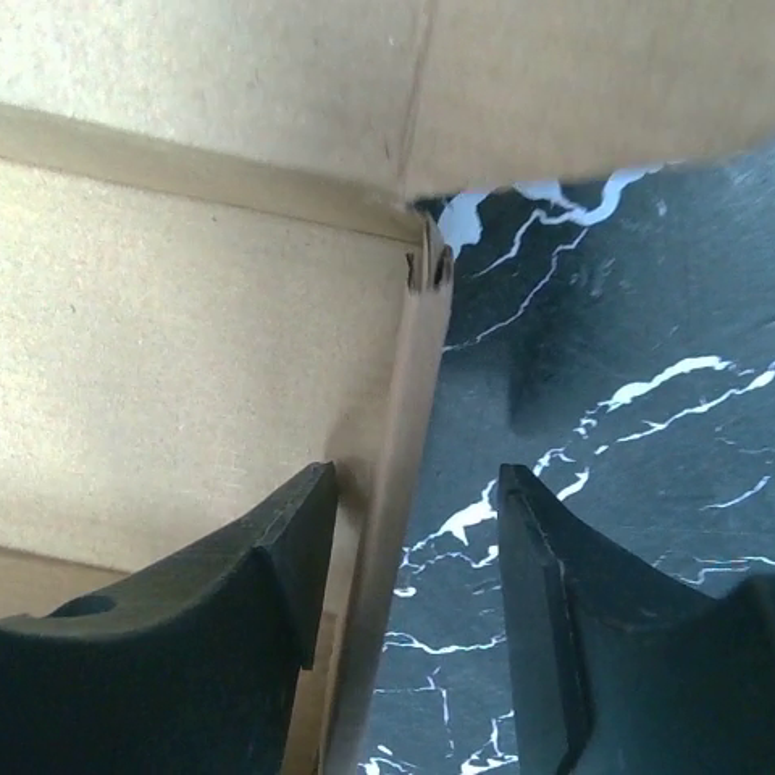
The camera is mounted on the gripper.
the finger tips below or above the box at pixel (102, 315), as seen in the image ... below
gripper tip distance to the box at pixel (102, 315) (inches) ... 2.9
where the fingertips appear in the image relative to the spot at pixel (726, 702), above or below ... above
